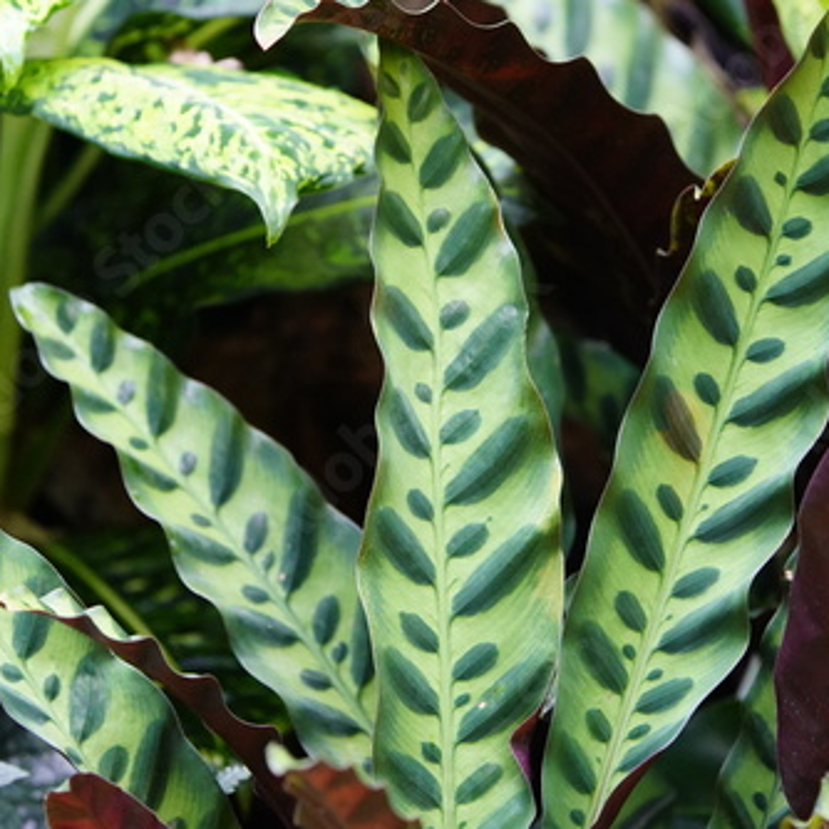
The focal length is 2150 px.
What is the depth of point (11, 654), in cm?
72.7
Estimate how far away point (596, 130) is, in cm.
86.4
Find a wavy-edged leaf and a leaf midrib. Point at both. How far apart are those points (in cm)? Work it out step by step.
Wavy-edged leaf: at (227, 519), depth ≈ 77.1 cm
Leaf midrib: at (698, 477), depth ≈ 71.7 cm
Difference in the image plane ≈ 16.3 cm
Depth difference = 77.1 − 71.7 = 5.4 cm
Total distance = √(difference in the image plane² + depth difference²) = √(16.3² + 5.4²) = 17.2 cm
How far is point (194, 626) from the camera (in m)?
0.945
